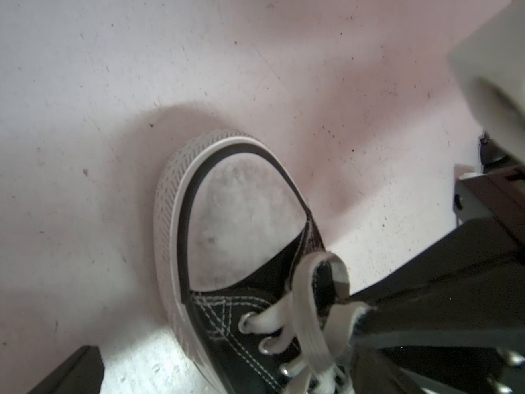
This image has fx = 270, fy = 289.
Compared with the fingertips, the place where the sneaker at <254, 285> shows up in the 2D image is higher.
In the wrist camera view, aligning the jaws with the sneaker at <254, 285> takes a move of 1.2 cm to the right and 1.3 cm up.
